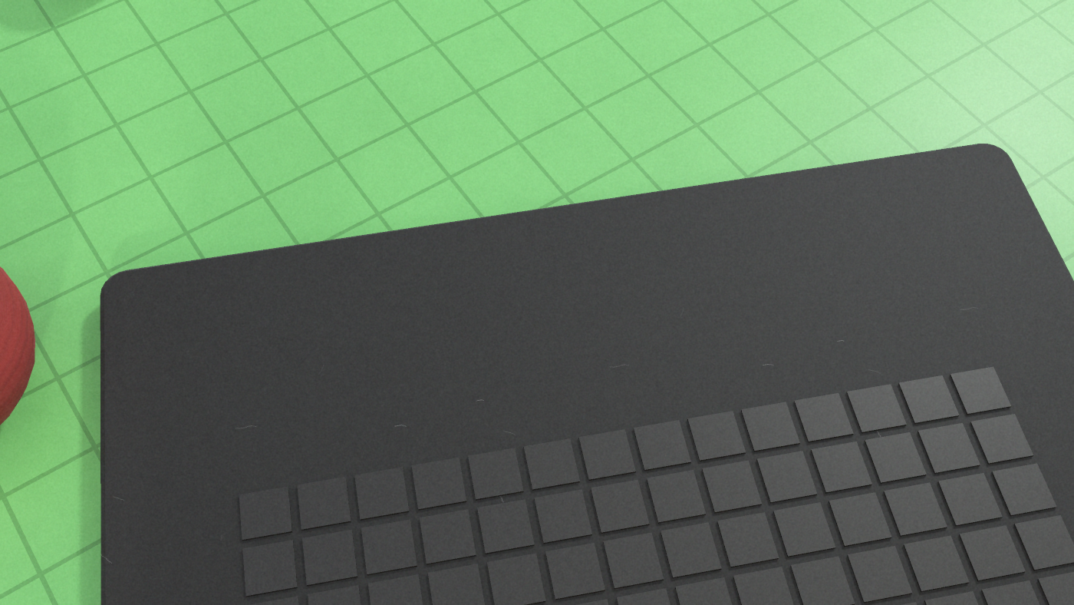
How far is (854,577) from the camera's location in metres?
0.396

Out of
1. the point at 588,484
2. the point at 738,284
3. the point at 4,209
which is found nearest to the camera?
the point at 588,484

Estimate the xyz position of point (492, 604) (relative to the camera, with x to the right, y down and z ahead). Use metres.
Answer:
(-0.014, 0.095, 0.390)

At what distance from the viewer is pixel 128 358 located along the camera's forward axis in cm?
43.7

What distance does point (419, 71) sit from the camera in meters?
0.529

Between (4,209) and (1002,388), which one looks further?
(4,209)

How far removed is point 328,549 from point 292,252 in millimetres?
119

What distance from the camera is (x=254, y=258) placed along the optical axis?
0.461 metres

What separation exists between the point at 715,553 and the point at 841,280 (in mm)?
120

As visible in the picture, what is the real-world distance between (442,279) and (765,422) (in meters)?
0.127

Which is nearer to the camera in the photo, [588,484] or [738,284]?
[588,484]

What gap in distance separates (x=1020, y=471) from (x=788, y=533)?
83mm

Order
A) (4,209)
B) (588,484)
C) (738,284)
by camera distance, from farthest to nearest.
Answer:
(4,209), (738,284), (588,484)

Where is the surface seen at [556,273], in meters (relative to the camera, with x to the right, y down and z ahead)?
(0.007, -0.011, 0.459)

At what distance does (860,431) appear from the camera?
0.424 meters

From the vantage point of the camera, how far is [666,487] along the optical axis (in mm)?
411

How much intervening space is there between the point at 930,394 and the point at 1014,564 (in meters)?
0.064

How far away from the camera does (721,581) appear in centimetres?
39.4

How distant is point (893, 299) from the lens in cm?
45.4

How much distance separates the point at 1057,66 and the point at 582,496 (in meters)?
0.294

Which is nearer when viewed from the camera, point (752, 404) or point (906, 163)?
point (752, 404)

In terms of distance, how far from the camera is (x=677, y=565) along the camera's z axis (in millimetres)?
396

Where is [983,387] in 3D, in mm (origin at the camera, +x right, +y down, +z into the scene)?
(155, 29, 433)
